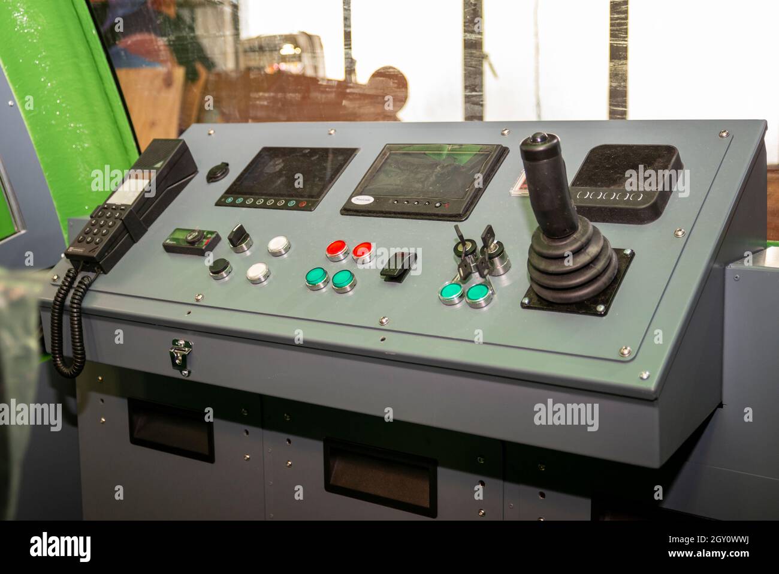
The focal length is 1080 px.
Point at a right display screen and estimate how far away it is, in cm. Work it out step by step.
Location: (425, 181)
Edges: (341, 209), (505, 155)
Size in pixels = sqrt((505 - 341)^2 + (209 - 155)^2) = 173 px
Physical size ≈ 19.1 cm
Depth = focal length * physical size / size in pixels = 1080 * 19.1 / 173 = 119.2 cm
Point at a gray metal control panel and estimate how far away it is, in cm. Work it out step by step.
Location: (413, 322)
Edges: (54, 285), (719, 295)
Size in pixels = sqrt((719 - 54)^2 + (295 - 285)^2) = 665 px
Physical size ≈ 66.7 cm
Depth = focal length * physical size / size in pixels = 1080 * 66.7 / 665 = 108.3 cm
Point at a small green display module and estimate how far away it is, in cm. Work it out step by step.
Location: (191, 241)
Edges: (162, 243), (220, 238)
Size in pixels = sqrt((220 - 162)^2 + (243 - 238)^2) = 58 px
Physical size ≈ 6.8 cm
Depth = focal length * physical size / size in pixels = 1080 * 6.8 / 58 = 126.6 cm
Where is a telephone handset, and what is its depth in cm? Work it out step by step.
Location: (117, 236)
Edges: (52, 360), (174, 140)
Size in pixels = sqrt((174 - 52)^2 + (360 - 140)^2) = 252 px
Physical size ≈ 30.3 cm
Depth = focal length * physical size / size in pixels = 1080 * 30.3 / 252 = 129.9 cm
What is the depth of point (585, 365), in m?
0.961
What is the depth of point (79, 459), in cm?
147.9
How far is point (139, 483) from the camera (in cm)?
140.7
